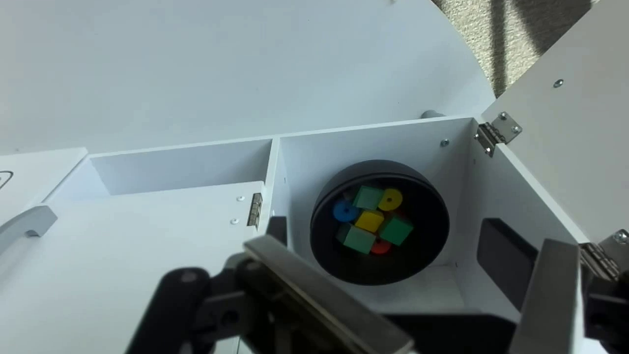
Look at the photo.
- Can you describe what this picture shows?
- A gripper is over a white box with hinged lids, and inside an open compartment is a dark round container of small colourful pieces.
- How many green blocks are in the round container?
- There are three green blocks in it.
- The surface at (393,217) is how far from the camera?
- 389mm
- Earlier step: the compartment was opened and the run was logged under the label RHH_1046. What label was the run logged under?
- RHH_1046
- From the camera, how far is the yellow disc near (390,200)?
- 384mm
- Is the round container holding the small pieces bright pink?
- No, the round container is black.
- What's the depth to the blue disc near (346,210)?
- 392mm
